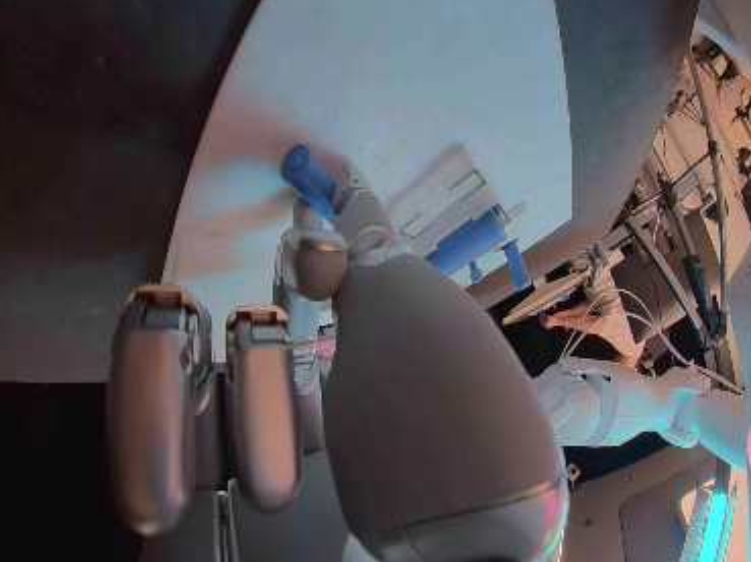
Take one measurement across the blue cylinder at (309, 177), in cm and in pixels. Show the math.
Real span ≈ 2.6 cm
Edges: (287, 153), (331, 201)
Span in pixels = sqrt((331 - 287)^2 + (201 - 153)^2) = 65 px
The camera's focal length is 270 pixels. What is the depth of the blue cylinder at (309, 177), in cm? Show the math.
Depth = focal length * real span / span in pixels = 270 * 2.6 / 65 = 10.8 cm
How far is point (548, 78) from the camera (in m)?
0.108
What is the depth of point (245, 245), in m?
0.143
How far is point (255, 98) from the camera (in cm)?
8.2
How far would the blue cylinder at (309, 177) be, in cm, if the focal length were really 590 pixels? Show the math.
Depth = focal length * real span / span in pixels = 590 * 2.6 / 65 = 23.6 cm
